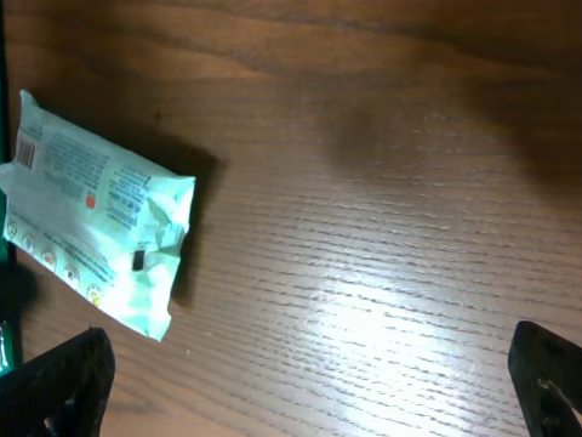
If the pale green packet at x=98, y=204 were slid sideways to the farther side edge of the photo, which edge would it reach, right or left?

right

If an object at the centre and the pale green packet at x=98, y=204 were listed from right to left, would the pale green packet at x=98, y=204 be listed before or after the centre object?

after

